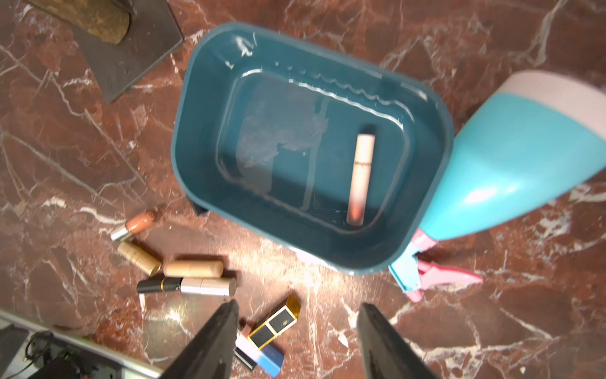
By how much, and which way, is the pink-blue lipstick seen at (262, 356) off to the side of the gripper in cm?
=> 4.6 cm to the left
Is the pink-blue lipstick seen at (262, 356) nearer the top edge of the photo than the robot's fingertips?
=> no
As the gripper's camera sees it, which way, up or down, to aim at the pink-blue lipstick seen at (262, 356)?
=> down
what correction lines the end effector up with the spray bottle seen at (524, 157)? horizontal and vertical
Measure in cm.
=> 16.0 cm to the right, then 4.1 cm up
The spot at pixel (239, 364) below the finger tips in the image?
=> yes
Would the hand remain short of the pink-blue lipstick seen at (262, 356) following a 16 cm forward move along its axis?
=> no
